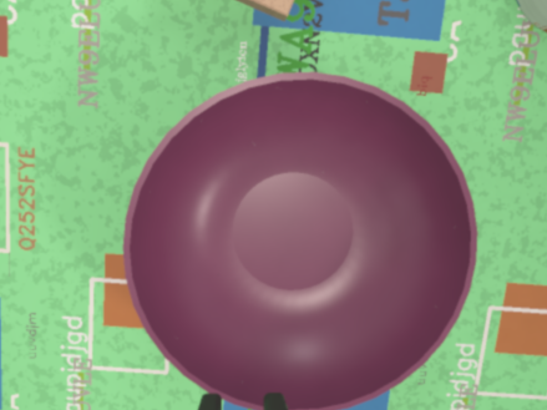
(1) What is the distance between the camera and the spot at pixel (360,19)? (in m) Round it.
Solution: 0.28 m.
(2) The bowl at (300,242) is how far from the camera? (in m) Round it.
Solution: 0.30 m.
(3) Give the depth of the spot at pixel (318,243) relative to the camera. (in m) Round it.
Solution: 0.30 m.
